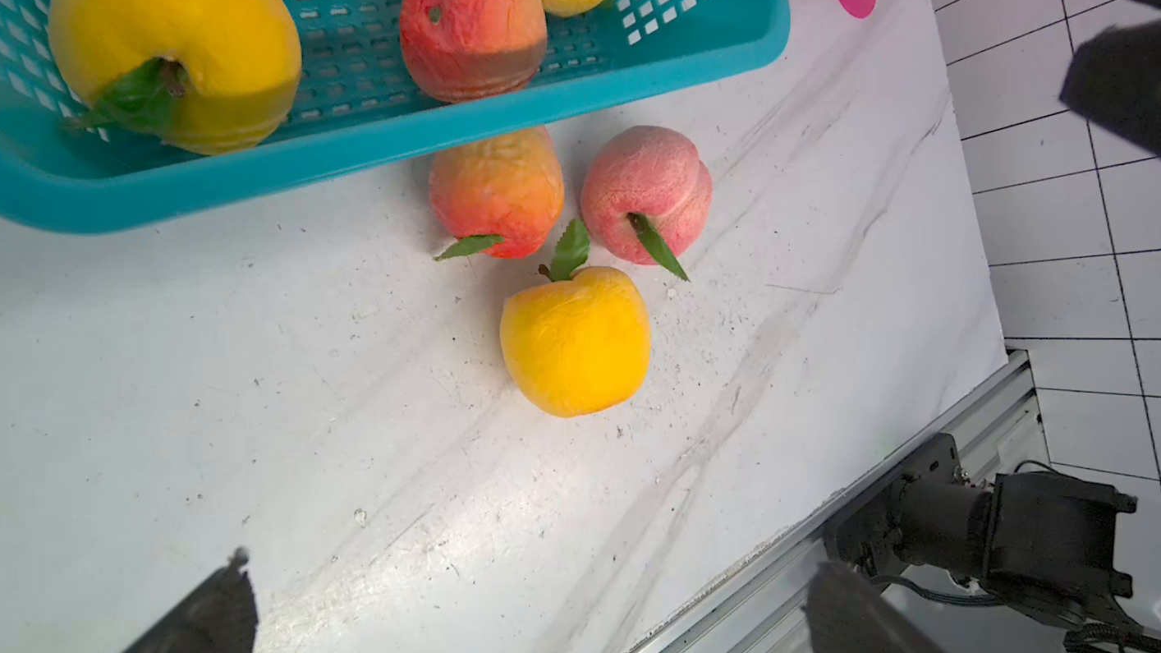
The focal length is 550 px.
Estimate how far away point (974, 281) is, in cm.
57.9
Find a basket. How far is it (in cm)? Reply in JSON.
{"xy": [300, 163], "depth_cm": 17.0}
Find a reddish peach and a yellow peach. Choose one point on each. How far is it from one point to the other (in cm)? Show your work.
Reddish peach: at (497, 191), depth ≈ 24.8 cm
Yellow peach: at (575, 339), depth ≈ 25.4 cm
Gap across the image ≈ 7.2 cm
Depth gap = 25.4 - 24.8 = 0.6 cm
Distance = √(gap across the image² + depth gap²) = √(7.2² + 0.6²) = 7.2 cm
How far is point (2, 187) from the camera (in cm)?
13.5
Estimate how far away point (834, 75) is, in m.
0.493
